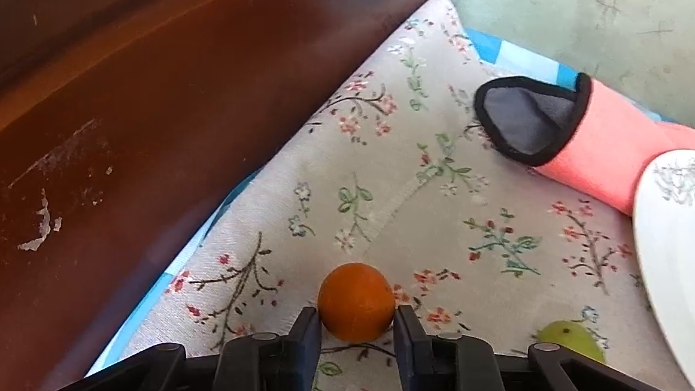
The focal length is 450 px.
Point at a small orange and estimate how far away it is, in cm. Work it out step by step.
Position in the image: (355, 299)
Endpoints: (356, 262), (356, 341)
Size in the image = 341 − 262 = 79 px
Physical size ≈ 2.6 cm
Depth = focal length × physical size / size in the image = 450 × 2.6 / 79 = 14.8 cm
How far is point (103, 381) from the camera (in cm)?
7.4
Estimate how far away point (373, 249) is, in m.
0.204
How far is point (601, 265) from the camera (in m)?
0.207
